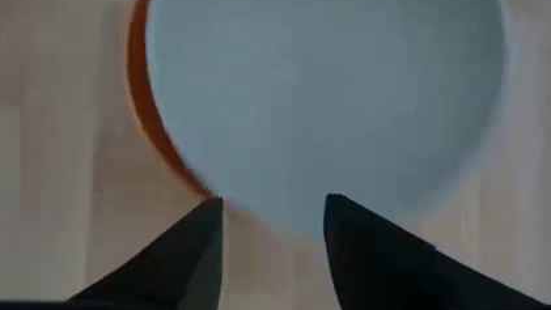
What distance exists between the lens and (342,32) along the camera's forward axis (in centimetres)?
21.6

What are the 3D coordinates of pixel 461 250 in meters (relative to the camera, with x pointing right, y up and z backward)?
(0.129, -0.066, -0.312)

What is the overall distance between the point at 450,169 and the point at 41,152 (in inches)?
8.85

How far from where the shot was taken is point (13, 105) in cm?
23.9

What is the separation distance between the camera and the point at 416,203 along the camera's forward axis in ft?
0.621

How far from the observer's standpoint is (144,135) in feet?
0.848

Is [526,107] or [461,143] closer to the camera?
[461,143]

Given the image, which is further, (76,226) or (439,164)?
(76,226)

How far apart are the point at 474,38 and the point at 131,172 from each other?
7.85 inches

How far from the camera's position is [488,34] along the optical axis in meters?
0.195

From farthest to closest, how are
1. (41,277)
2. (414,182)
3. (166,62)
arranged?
(41,277) → (414,182) → (166,62)

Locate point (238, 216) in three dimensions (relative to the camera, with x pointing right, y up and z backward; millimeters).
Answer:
(-24, -39, -274)

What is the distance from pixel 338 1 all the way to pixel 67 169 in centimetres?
18.3

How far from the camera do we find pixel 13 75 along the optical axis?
0.239 m

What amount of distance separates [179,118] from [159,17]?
40 mm

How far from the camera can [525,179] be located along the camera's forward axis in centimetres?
32.3

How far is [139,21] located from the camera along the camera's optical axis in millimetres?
255

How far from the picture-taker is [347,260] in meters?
0.089

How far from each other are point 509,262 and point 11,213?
0.337 metres

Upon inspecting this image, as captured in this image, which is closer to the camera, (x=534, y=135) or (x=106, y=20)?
(x=106, y=20)

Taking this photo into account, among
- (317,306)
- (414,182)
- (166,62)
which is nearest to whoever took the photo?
(166,62)

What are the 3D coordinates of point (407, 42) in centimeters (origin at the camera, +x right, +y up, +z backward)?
(6.4, 5.5, -21.2)
